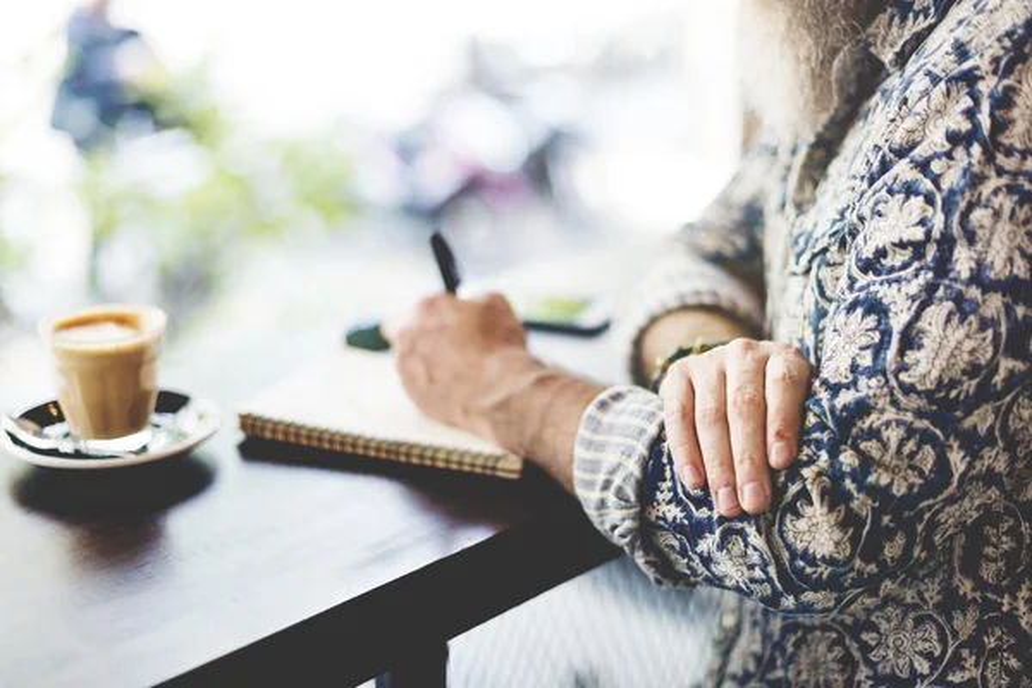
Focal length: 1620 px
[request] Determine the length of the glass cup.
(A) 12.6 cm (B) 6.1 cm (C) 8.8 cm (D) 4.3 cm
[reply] C
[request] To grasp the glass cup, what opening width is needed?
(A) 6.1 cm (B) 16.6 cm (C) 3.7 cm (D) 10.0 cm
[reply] A
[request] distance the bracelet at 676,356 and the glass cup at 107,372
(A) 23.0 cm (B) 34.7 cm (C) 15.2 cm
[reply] B
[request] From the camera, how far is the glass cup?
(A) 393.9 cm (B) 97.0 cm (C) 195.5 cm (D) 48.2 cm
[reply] B
